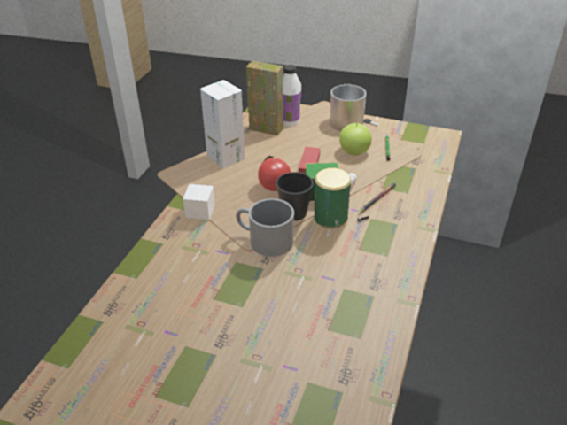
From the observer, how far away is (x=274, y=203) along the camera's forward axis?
1.241 meters

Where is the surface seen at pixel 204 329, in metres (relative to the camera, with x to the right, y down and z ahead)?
(-0.141, 0.209, 1.075)

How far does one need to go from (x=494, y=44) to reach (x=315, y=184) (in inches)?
46.05

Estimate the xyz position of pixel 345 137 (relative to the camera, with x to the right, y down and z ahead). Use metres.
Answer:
(0.151, -0.182, 1.463)

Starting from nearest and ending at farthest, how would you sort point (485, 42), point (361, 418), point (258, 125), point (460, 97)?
point (361, 418)
point (258, 125)
point (485, 42)
point (460, 97)

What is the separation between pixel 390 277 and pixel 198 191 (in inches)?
17.59

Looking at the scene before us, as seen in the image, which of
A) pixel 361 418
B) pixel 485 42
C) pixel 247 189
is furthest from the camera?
pixel 485 42

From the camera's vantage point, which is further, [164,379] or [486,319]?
[486,319]

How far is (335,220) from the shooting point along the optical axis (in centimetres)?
126.5

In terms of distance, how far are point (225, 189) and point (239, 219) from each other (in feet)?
0.554

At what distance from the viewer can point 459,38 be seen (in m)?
2.089

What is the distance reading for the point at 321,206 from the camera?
4.113ft

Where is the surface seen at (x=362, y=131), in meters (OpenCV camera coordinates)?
(0.192, -0.196, 1.460)

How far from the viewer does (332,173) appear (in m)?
1.252

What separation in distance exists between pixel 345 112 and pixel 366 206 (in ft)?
1.086

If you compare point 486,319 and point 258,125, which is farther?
point 486,319

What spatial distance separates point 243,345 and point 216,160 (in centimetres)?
56.1

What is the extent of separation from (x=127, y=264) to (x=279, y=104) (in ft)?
1.911

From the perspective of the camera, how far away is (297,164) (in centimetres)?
147.5

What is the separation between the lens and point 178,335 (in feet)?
3.496

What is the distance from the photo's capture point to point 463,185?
243.4 centimetres

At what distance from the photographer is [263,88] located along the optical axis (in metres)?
1.505
